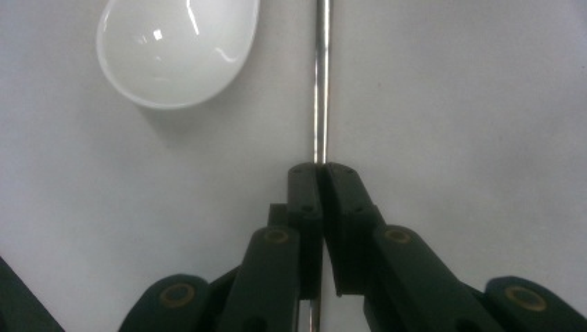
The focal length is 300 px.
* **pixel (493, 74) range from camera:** 10 centimetres
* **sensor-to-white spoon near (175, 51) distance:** 11 centimetres
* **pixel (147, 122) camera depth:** 11 centimetres
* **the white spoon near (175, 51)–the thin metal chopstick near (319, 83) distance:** 5 centimetres
